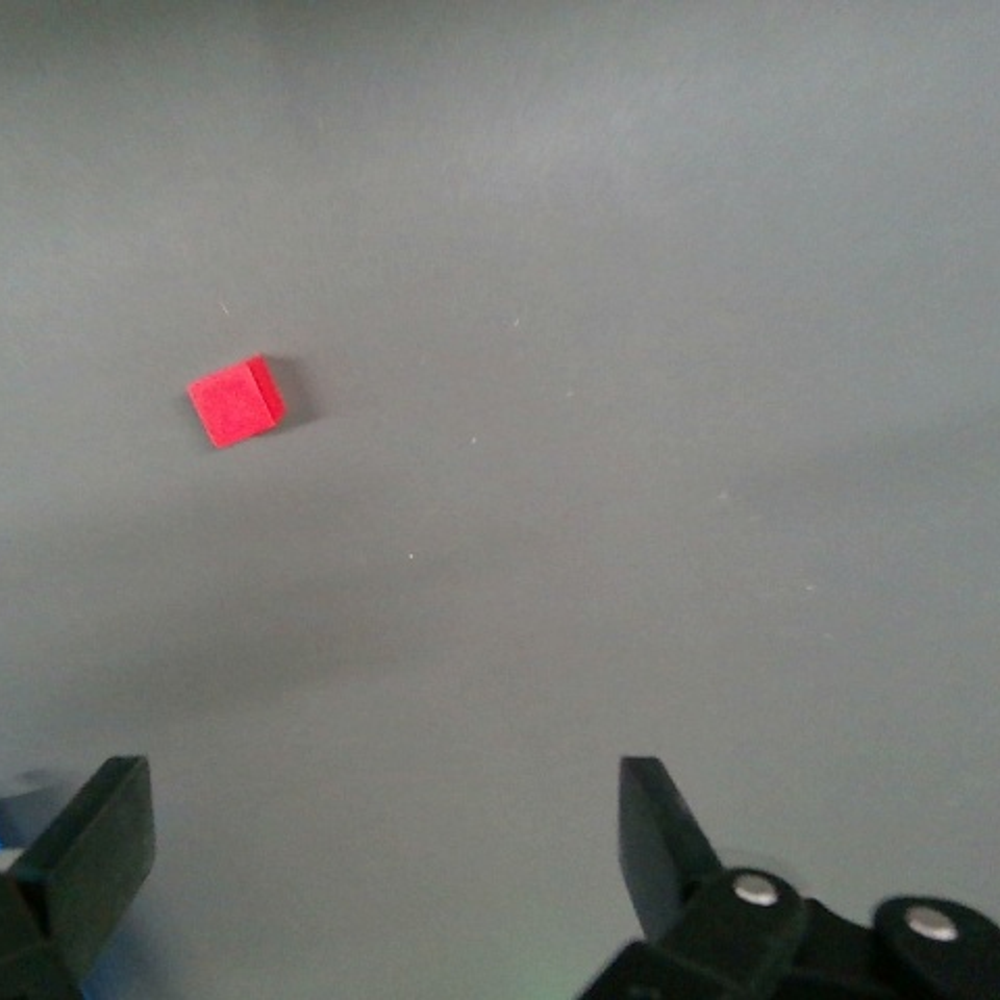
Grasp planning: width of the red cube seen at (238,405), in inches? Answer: Somewhere near 1.7 in.
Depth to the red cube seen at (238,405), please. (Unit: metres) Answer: Its depth is about 0.421 m.
